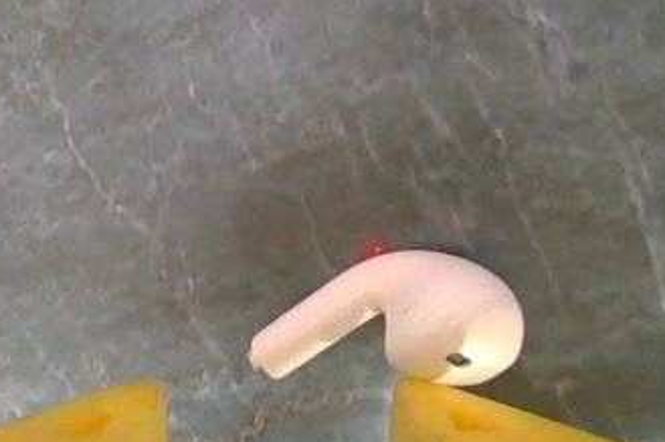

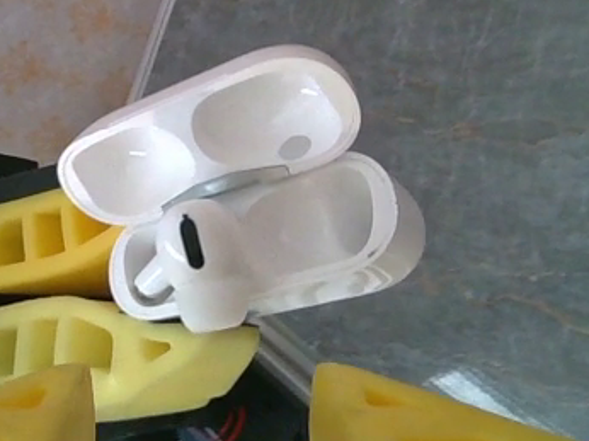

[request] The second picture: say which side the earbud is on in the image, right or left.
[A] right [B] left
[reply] [B] left
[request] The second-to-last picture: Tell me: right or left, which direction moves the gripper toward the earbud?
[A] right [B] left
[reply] [A] right
